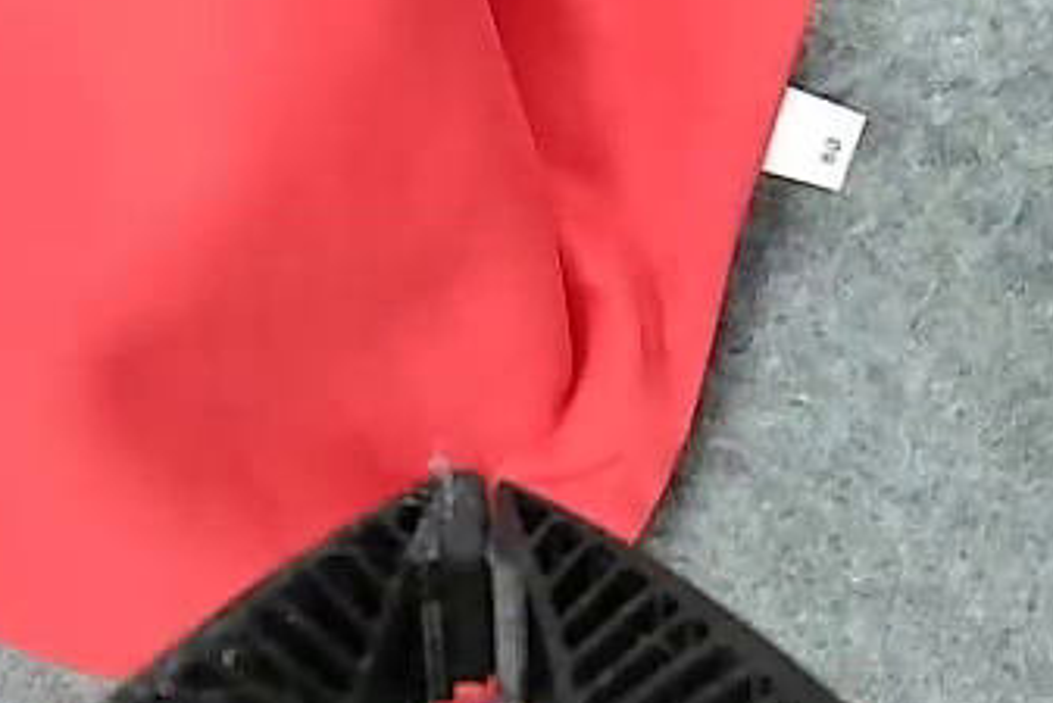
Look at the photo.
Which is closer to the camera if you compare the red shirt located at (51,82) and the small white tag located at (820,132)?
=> That would be the red shirt.
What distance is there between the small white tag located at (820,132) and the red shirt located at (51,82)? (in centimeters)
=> About 12.8 cm apart.
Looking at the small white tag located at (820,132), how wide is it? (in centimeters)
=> Somewhere near 1.5 cm.
